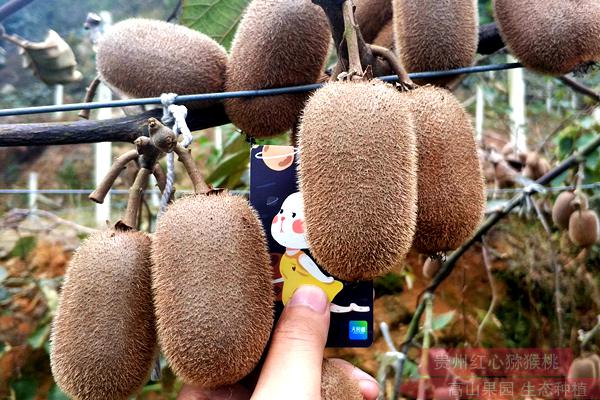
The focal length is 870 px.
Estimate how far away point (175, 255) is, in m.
0.311
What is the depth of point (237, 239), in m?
0.316
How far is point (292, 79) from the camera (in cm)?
37.6
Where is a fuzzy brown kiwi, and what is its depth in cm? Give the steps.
Position in the image: (359, 177)
Endpoints: (357, 83), (359, 279)
Size in the image = sqrt((359 - 357)^2 + (279 - 83)^2) = 196 px
True size ≈ 6.9 cm
Depth = focal length * true size / size in the image = 870 * 6.9 / 196 = 30.6 cm
